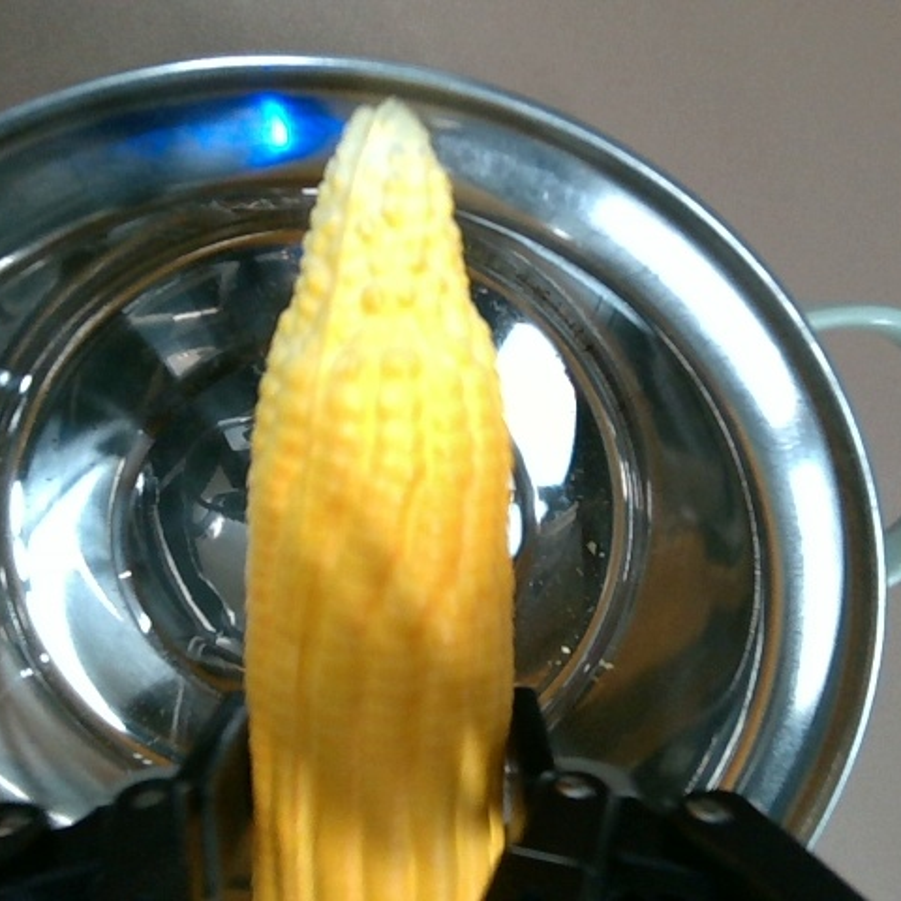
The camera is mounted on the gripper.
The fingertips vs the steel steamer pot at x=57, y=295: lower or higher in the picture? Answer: Lower.
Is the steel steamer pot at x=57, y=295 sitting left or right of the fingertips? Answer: left
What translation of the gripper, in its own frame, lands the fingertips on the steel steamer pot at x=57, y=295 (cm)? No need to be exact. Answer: left 7, up 10, forward 1
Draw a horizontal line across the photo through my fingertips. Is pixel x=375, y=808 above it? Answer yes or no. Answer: No.
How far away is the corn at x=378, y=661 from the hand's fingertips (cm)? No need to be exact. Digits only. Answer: 5
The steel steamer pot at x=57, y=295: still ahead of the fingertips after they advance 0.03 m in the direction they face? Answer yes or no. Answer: No.
